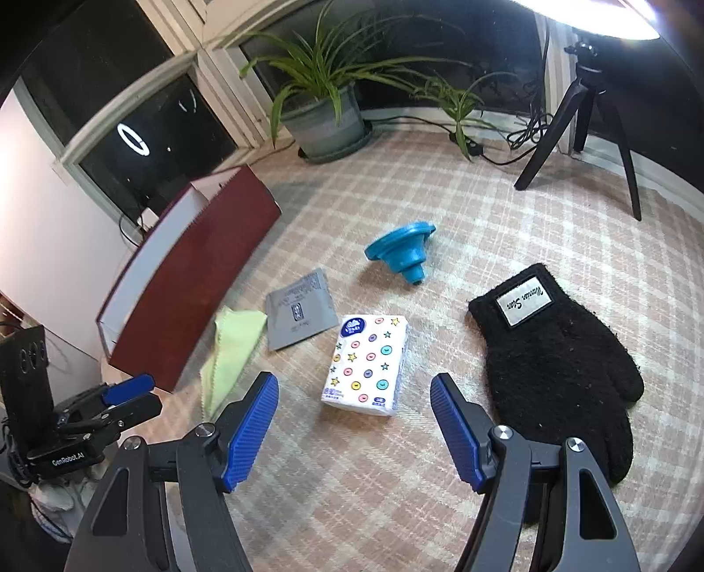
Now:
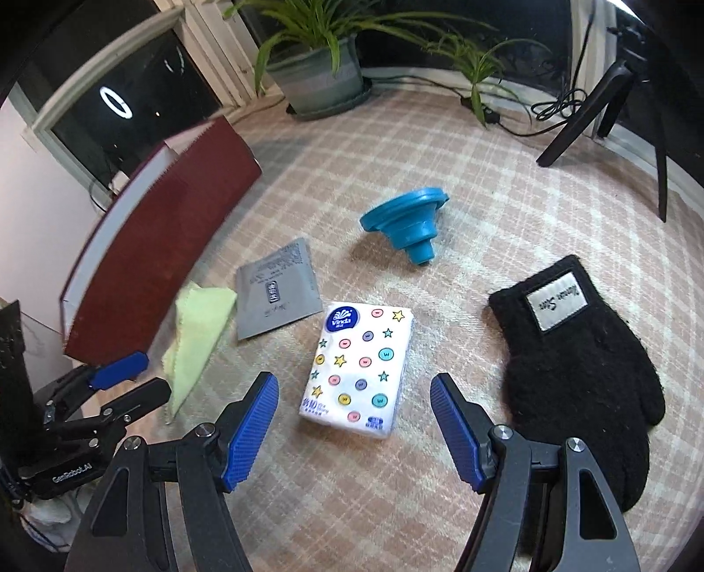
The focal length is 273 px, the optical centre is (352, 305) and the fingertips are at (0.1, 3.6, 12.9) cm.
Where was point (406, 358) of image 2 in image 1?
[403, 354]
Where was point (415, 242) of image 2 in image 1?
[408, 266]
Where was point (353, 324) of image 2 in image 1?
[361, 330]
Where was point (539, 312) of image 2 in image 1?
[507, 311]
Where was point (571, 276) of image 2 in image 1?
[535, 280]
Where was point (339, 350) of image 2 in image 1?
[351, 349]
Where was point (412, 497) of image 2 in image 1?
[413, 469]
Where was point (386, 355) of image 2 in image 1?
[386, 351]
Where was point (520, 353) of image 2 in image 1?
[494, 345]
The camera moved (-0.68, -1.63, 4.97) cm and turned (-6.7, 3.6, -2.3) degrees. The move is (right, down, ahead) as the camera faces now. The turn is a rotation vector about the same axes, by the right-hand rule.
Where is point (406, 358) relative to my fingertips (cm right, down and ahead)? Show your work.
Same point in image 1: (403, 354)
Lens distortion: small
With the camera's turn undone = (403, 354) rotated by (6.7, -3.6, 2.3) degrees = (384, 323)
Parallax in y = 323 - 358 = -35 px
Pixels from centre = 323 - 305 = 18 px
Depth = (focal length * move down - pixels from centre * move ahead) / parallax = (273 * (-1.63) - 18 * 4.97) / (-35) = (-444.99 - 89.46) / (-35) = -534.45 / (-35) = 15.3 cm
Right of the camera = (x - centre x) * depth / focal length = (406 - 352) * 15.3 / 273 = 3.0 cm
Down from the camera = (y - centre y) * depth / focal length = (358 - 305) * 15.3 / 273 = 3.0 cm
From the fingertips = (right, down, depth) - fingertips = (3.0, 3.0, 15.3) - (0.1, 3.6, 12.9) = (2.9, -0.6, 2.4) cm
Is that point where the fingertips would close? no
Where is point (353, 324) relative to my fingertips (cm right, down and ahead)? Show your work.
Same point in image 1: (361, 330)
Lens distortion: small
With the camera's turn undone = (361, 330) rotated by (6.7, -3.6, 2.3) degrees = (343, 298)
Parallax in y = 298 - 324 = -26 px
Pixels from centre = 298 - 305 = -7 px
Depth = (focal length * move down - pixels from centre * move ahead) / parallax = (273 * (-1.63) - (-7) * 4.97) / (-26) = (-444.99 - (-34.79)) / (-26) = -410.2 / (-26) = 15.8 cm
Right of the camera = (x - centre x) * depth / focal length = (353 - 352) * 15.8 / 273 = 0.1 cm
Down from the camera = (y - centre y) * depth / focal length = (324 - 305) * 15.8 / 273 = 1.1 cm
From the fingertips = (right, down, depth) - fingertips = (0.1, 1.1, 15.8) - (0.1, 3.6, 12.9) = (0.0, -2.5, 2.9) cm
Is that point where the fingertips would close? no
